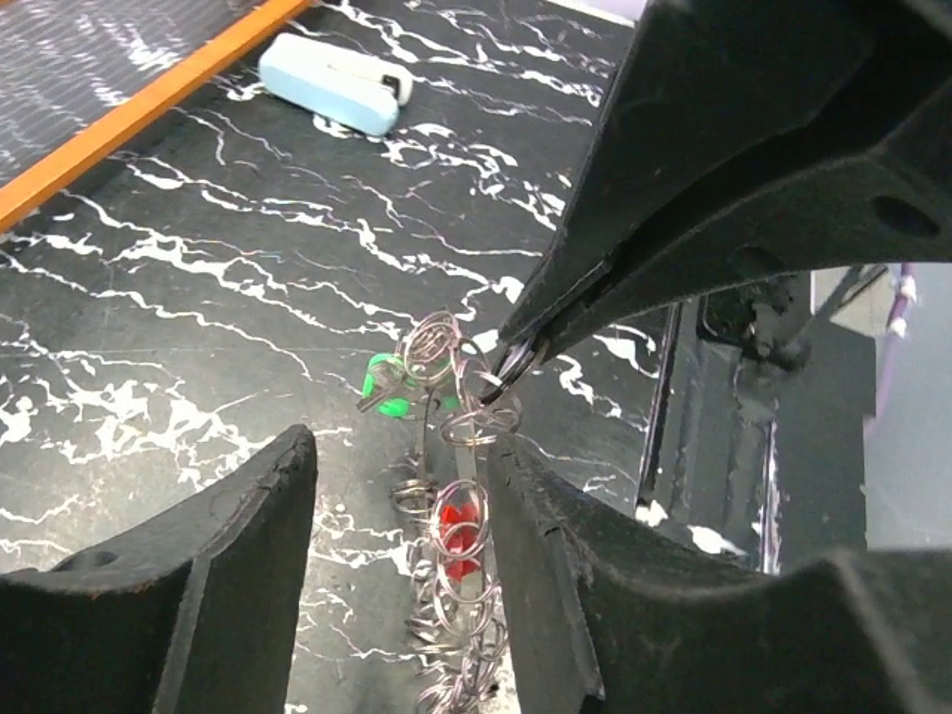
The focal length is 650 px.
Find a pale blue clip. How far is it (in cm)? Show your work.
Pixel: (339, 82)
Opposite edges: (265, 51), (399, 107)
Apparent span = √((399 - 265)² + (107 - 51)²) = 145 px
True span ≈ 10.5 cm
Distance = focal length · true span / apparent span = 650 · 10.5 / 145 = 47.1 cm
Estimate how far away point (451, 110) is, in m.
0.488
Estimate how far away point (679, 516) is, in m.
0.345
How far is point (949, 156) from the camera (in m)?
0.066
